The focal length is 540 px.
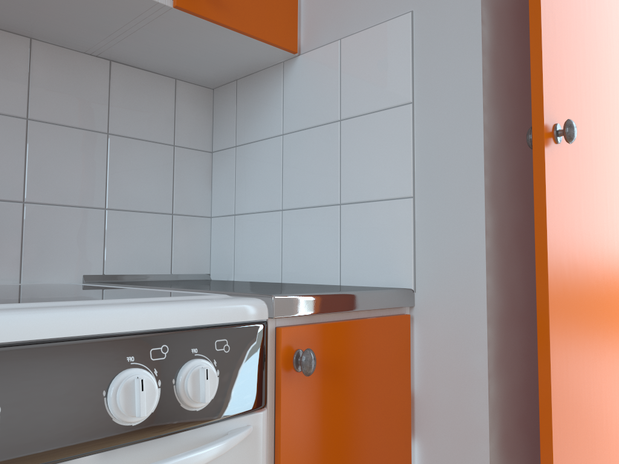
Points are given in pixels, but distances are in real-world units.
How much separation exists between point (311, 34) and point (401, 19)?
0.26 m

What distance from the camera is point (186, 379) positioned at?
644mm

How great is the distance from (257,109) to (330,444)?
2.84ft

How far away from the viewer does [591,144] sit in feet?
3.17

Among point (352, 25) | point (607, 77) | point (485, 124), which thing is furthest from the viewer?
point (352, 25)

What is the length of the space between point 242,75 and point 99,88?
37 cm

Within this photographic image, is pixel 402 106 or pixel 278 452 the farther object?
pixel 402 106

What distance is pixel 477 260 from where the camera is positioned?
3.09 ft

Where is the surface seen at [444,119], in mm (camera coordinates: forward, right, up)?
(1002, 283, 199)

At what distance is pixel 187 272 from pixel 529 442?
905 mm

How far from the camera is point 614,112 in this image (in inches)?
41.0

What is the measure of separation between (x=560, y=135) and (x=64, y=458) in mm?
839

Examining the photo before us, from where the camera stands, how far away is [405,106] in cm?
106

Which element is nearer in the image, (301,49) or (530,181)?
(530,181)

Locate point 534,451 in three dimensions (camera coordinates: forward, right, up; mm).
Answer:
(1030, 464, -433)

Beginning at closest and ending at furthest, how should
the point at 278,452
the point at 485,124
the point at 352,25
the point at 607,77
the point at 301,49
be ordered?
the point at 278,452 < the point at 485,124 < the point at 607,77 < the point at 352,25 < the point at 301,49

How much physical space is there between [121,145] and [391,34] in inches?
27.7

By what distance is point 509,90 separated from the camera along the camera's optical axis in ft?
3.38

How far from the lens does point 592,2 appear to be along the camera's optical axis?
1.00m

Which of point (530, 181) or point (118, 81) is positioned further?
point (118, 81)

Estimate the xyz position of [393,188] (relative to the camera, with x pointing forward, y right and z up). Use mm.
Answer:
(1071, 199, 76)

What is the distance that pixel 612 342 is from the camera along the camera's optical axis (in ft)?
3.21

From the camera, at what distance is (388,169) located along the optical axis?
3.55 feet
